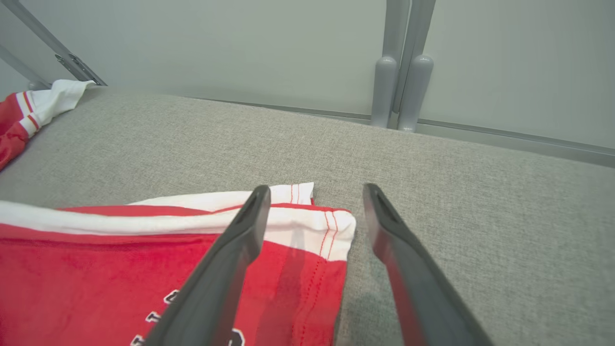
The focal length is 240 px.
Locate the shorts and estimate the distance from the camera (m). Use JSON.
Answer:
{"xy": [120, 259], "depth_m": 0.152}

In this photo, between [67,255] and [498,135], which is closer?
[67,255]

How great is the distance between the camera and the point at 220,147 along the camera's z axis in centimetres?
21.7

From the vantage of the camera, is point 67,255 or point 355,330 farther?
point 67,255

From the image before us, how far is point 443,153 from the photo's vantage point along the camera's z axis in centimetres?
18.8

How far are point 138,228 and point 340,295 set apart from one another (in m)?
0.139

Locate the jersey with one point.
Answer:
(24, 111)

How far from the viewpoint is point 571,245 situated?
0.131 meters

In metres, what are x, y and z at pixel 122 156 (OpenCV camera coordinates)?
(-0.181, -0.016, 0.228)

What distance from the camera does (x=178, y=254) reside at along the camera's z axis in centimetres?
15.1

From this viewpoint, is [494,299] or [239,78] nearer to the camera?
[494,299]

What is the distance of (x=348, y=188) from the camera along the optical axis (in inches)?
6.83

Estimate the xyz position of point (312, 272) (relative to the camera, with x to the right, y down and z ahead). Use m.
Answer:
(0.003, 0.059, 0.140)

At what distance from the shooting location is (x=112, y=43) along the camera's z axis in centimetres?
59.1

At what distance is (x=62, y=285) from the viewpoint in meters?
0.142

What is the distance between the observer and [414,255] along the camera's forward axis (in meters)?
0.073

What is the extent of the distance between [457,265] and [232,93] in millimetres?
623

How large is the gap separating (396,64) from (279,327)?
0.438m

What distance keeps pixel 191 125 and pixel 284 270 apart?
0.598ft
